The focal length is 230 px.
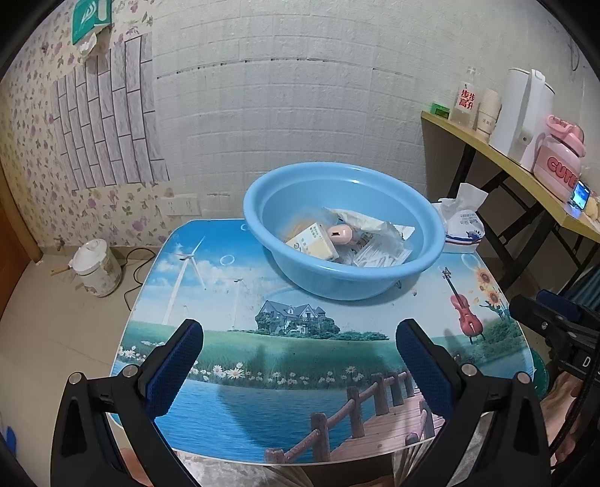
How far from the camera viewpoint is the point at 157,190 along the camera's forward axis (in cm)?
77.1

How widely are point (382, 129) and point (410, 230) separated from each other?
570mm

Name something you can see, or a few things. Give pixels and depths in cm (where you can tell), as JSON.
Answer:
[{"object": "small white pot", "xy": [95, 268]}, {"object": "picture-printed table", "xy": [224, 404], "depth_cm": 17.8}, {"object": "yellow-white carton", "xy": [312, 241], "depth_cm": 26.9}, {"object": "blue plastic basin", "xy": [284, 187], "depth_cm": 33.9}]

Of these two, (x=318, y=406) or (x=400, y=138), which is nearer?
(x=318, y=406)

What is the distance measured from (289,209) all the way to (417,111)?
609mm

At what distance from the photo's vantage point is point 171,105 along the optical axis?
0.55m

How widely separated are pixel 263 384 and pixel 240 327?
0.233 feet

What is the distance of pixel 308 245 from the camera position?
10.67 inches

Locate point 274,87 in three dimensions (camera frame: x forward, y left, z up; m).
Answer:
(0.548, 0.075, 0.491)

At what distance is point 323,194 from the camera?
374 mm

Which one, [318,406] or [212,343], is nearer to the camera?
[318,406]

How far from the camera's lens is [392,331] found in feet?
0.81

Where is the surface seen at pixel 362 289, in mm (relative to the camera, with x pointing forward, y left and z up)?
(233, -65, -36)

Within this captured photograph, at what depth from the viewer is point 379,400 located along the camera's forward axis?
0.609ft

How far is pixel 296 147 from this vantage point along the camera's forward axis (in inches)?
27.22

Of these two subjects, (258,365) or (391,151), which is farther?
(391,151)

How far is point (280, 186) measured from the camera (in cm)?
33.3

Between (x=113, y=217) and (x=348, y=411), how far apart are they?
3.959 feet
